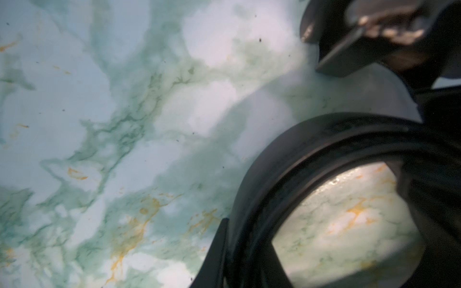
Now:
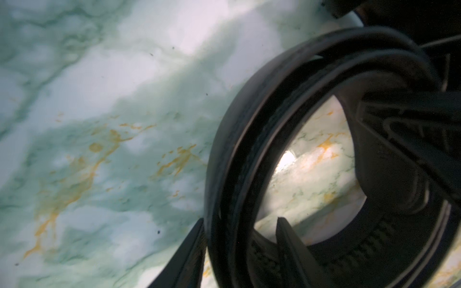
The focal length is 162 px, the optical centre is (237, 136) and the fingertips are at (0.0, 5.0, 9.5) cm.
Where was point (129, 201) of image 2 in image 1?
[168, 252]
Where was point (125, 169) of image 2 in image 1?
[164, 227]
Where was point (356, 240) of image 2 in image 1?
out of view
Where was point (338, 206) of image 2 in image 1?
[383, 277]
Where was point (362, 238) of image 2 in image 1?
out of view
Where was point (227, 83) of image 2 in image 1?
[240, 156]
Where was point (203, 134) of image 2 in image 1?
[222, 200]
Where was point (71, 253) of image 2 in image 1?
[132, 285]
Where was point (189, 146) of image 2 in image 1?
[212, 210]
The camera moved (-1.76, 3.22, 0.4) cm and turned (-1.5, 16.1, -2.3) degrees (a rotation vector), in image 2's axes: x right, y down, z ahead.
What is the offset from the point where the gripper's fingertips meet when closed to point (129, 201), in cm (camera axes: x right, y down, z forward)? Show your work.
In image 1: (168, 252)
Lens distortion: small
Without the rotation = (168, 252) rotated by (1.5, -16.1, 2.3) degrees = (101, 262)
Disparity in y = 262 − 201 = 61 px
Pixels from centre = 262 − 136 = 126 px
Depth = (focal length × move down − pixels from centre × move ahead) ÷ disparity = (162 × 3.22 − 126 × 0.4) ÷ 61 = (521.64 − 50.4) ÷ 61 = 471.24 ÷ 61 = 7.7 cm
Right of the camera = (x − centre x) × depth ÷ focal length = (129 − 237) × 7.7 ÷ 162 = -5.1 cm
Down from the camera = (y − centre y) × depth ÷ focal length = (201 − 136) × 7.7 ÷ 162 = 3.1 cm
Offset = (right, down, depth) − fingertips = (-5.1, 3.1, 7.7) − (0.0, 5.0, 9.5) = (-5.1, -1.9, -1.8) cm
Is that point where the fingertips would close? no
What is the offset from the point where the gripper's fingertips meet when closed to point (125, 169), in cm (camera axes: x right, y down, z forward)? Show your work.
In image 1: (164, 227)
Lens distortion: small
Without the rotation = (164, 227) rotated by (1.5, -16.1, 2.3) degrees = (97, 234)
Disparity in y = 234 − 169 = 65 px
Pixels from centre = 234 − 136 = 98 px
Depth = (focal length × move down − pixels from centre × move ahead) ÷ disparity = (162 × 3.22 − 98 × 0.4) ÷ 65 = (521.64 − 39.2) ÷ 65 = 482.44 ÷ 65 = 7.4 cm
Right of the camera = (x − centre x) × depth ÷ focal length = (125 − 237) × 7.4 ÷ 162 = -5.1 cm
Down from the camera = (y − centre y) × depth ÷ focal length = (169 − 136) × 7.4 ÷ 162 = 1.5 cm
Offset = (right, down, depth) − fingertips = (-5.1, 1.5, 7.4) − (0.0, 5.0, 9.5) = (-5.1, -3.5, -2.1) cm
Is that point where the fingertips would close? no
